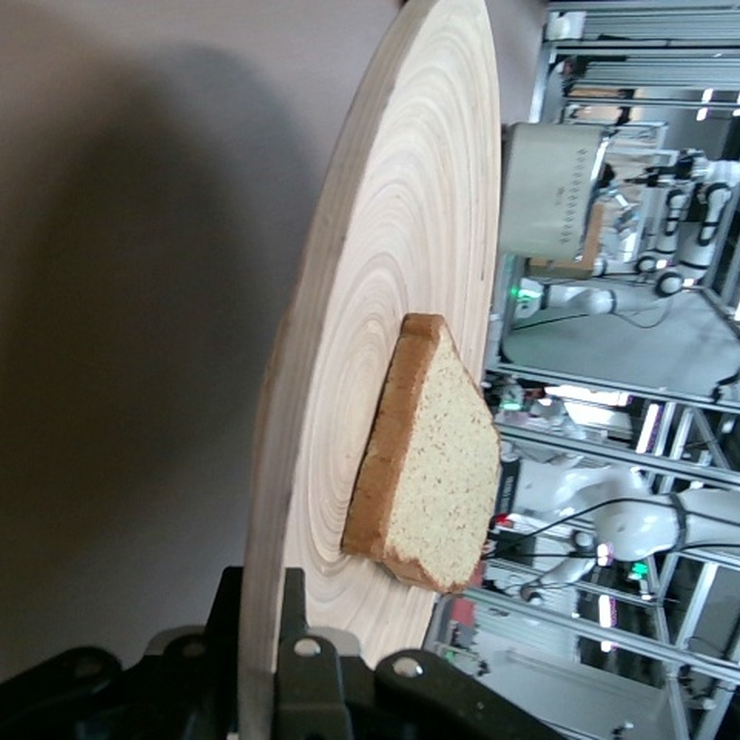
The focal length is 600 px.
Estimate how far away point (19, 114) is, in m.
0.15
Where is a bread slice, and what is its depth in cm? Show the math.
Position in the image: (421, 509)
Edges: (400, 578), (462, 365)
Size in pixels = √((462 − 400)² + (578 − 365)²) = 222 px
Real size ≈ 9.1 cm
Depth = focal length × real size ÷ size in pixels = 600 × 9.1 ÷ 222 = 24.6 cm
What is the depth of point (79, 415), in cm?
19.2
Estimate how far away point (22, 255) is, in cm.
15.9
